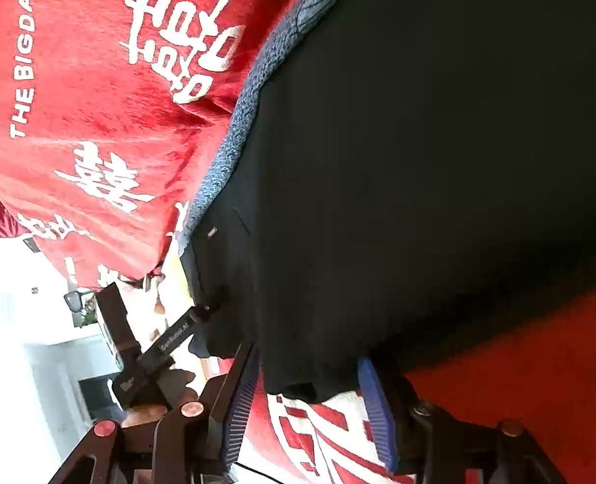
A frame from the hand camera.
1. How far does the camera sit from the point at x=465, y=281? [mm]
90 millimetres
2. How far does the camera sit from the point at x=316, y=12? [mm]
133 millimetres
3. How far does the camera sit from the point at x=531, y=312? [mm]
75 millimetres
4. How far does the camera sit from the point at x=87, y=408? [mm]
2810 millimetres
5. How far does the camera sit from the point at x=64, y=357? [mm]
2791 millimetres
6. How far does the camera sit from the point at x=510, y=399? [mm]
79 millimetres
